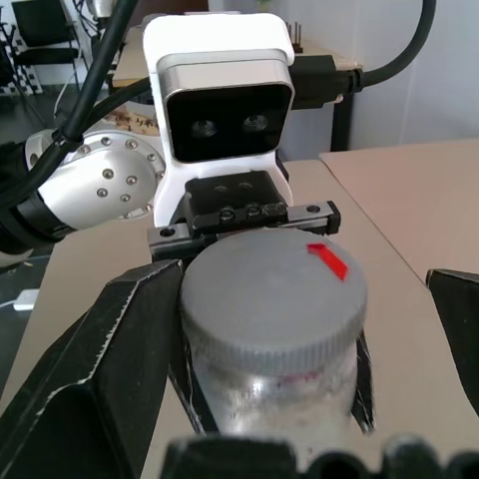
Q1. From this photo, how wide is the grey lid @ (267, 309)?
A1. roughly 4.3cm

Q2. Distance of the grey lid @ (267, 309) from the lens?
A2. roughly 8.9cm

